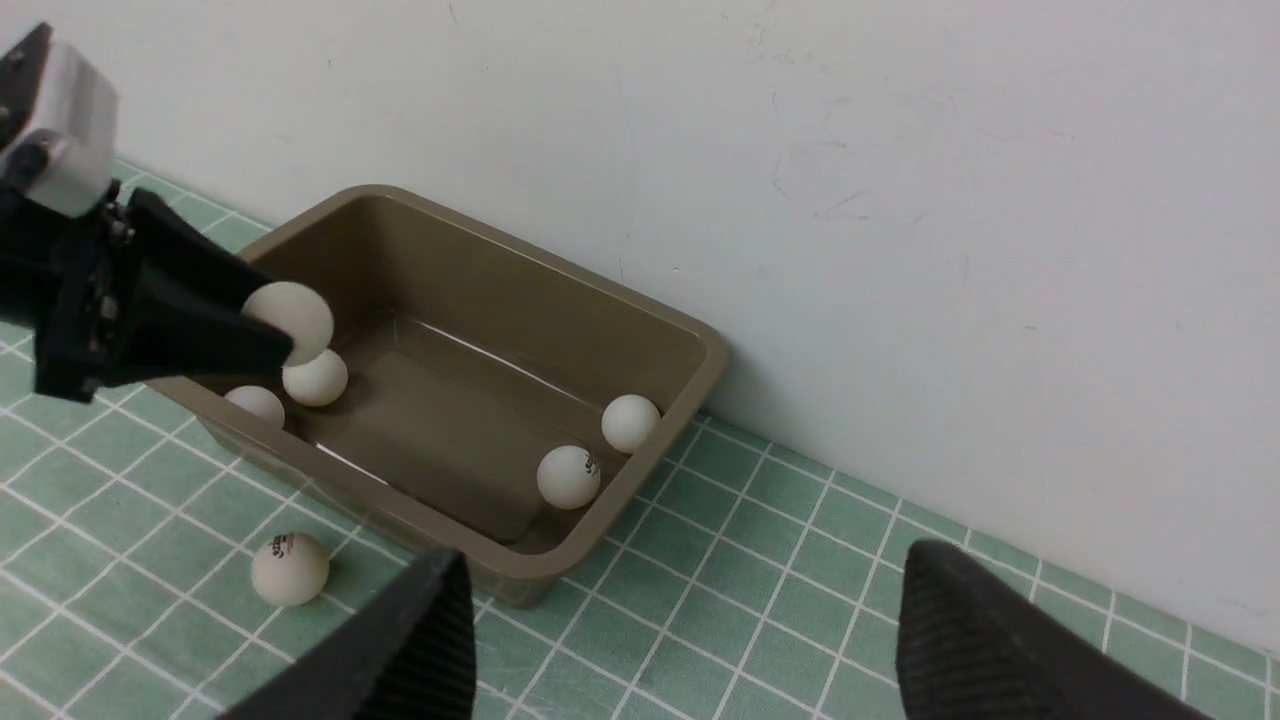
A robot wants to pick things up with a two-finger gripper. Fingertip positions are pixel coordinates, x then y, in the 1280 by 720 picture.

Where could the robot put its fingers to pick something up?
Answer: [[219, 590], [365, 576]]

